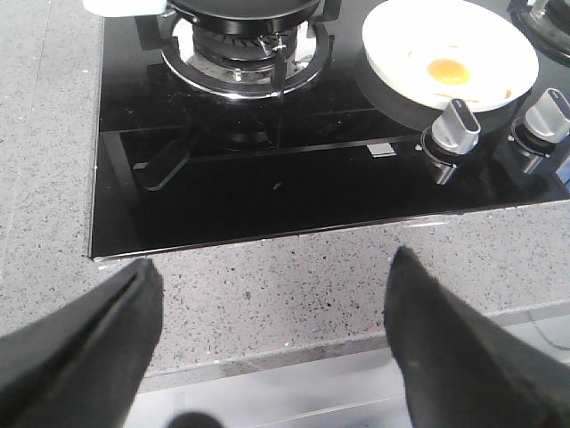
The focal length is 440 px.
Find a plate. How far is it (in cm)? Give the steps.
Location: (438, 51)
Edge pixels: (367, 56), (536, 56)
Size in the image = 536 - 367 = 169 px
True size ≈ 18.6 cm
Depth = focal length * true size / size in the image = 440 * 18.6 / 169 = 48.4 cm
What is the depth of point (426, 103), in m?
0.429
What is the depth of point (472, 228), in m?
0.362
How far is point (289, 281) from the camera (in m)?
0.321
